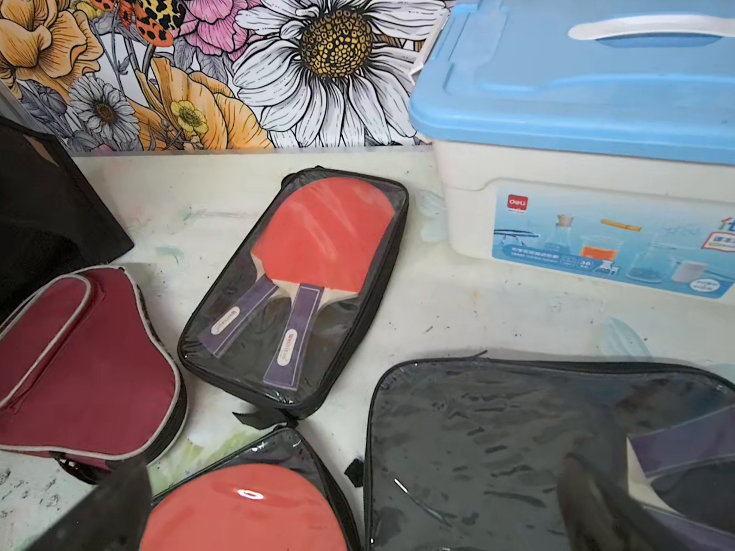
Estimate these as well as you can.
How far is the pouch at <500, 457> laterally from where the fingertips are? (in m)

right: 0.107 m

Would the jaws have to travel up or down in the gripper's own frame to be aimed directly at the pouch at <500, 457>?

down

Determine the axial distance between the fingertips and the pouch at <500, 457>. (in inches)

5.3 in

